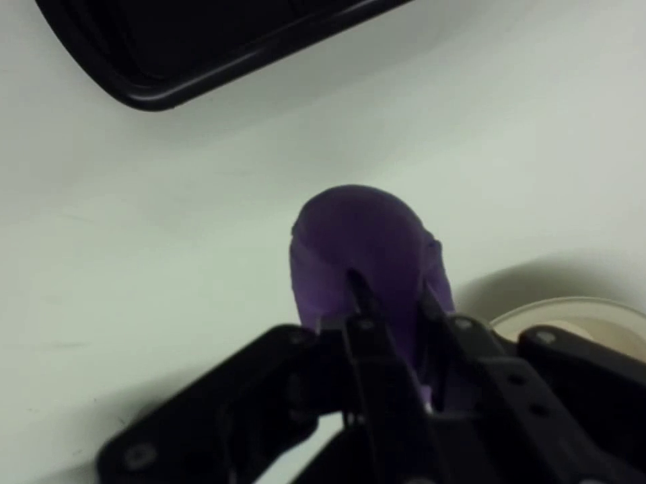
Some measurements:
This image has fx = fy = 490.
The bowl at column 604, row 318 lies at roughly 32.0 cm from the camera.
From the viewpoint of this photo, the spot at column 244, row 85 is 30.3 cm away.
Along the camera's viewing axis, the spot at column 17, row 431 is 40.8 cm out.
The distance from the bowl at column 604, row 318 to the spot at column 627, row 117 is 12.3 cm.
The segment joining the spot at column 9, row 151 and the spot at column 169, row 195 has a length of 11.1 cm.
